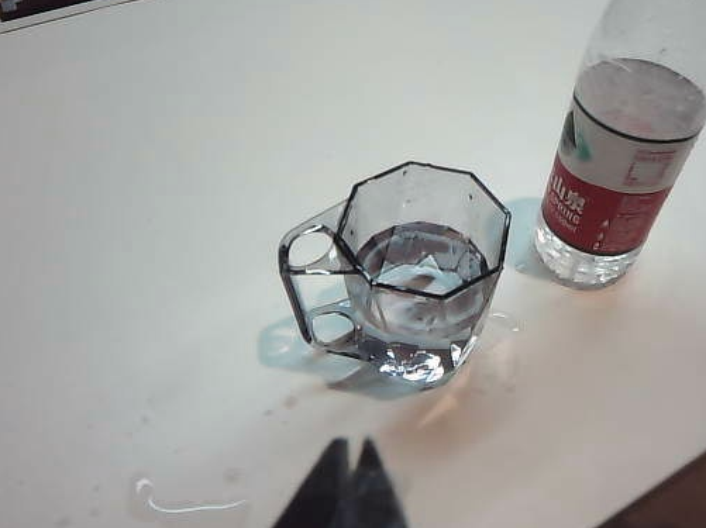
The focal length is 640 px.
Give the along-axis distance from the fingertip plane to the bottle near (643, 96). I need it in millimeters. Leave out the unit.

222

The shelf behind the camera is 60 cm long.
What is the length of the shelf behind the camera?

60 cm

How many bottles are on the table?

There is one bottle.

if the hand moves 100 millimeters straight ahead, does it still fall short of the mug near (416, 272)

yes

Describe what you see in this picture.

A clear faceted mug with liquid in it stands on a white table next to a clear bottle with a red and white label, with the dark tips of a gripper at the bottom edge.

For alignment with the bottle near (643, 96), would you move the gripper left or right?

right

